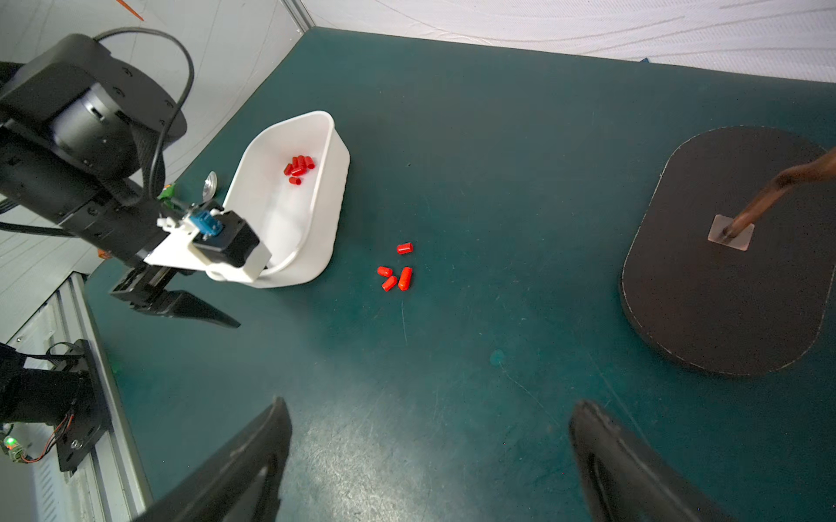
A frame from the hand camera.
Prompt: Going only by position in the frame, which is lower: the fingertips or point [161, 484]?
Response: point [161, 484]

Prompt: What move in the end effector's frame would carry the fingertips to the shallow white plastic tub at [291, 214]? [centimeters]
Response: 21.5 to the left, 6.7 down, 38.3 forward

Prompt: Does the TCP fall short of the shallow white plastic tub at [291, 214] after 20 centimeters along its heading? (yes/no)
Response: yes

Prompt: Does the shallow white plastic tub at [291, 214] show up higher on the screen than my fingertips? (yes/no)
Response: yes

